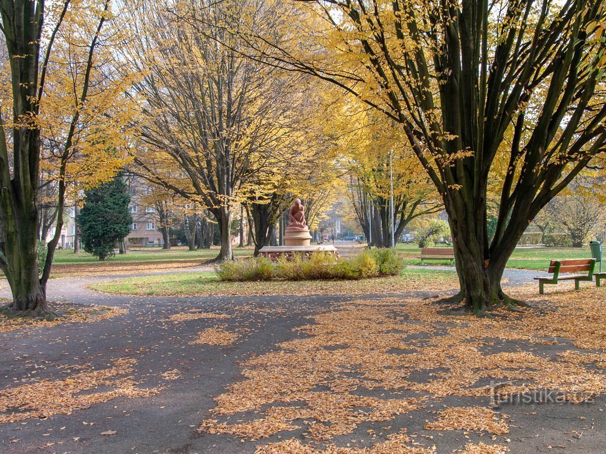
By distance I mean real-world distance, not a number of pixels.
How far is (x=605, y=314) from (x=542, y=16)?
17.2 feet

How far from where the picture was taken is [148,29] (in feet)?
59.1

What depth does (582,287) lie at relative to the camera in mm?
11386

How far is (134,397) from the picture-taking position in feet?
14.1

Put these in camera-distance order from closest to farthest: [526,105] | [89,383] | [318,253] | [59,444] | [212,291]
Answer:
[59,444] → [89,383] → [526,105] → [212,291] → [318,253]

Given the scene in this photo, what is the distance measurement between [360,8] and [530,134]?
5.41 metres

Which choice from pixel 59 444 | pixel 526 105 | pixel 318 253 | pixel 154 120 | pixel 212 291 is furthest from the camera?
pixel 154 120

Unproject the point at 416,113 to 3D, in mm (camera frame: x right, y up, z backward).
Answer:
(2357, 2354, -9296)

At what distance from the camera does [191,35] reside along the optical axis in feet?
63.3

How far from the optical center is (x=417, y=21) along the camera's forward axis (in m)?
8.03

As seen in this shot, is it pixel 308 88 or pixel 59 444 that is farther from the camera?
pixel 308 88

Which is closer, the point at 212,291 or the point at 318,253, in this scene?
the point at 212,291

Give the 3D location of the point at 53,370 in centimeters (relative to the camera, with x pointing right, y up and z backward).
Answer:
(-290, -167, -532)

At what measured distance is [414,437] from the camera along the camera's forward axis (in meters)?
3.19

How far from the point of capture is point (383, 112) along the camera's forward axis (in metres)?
8.17

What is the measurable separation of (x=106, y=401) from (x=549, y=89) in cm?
828

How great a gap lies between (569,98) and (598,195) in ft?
7.44

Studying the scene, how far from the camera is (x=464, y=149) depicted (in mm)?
8116

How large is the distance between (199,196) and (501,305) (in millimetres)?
19432

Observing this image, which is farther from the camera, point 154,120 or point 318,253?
point 154,120

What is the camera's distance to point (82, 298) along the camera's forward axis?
1217 cm

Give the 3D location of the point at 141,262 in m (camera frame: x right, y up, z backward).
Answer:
(-10.55, -2.32, -29.77)

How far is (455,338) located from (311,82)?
1120 centimetres
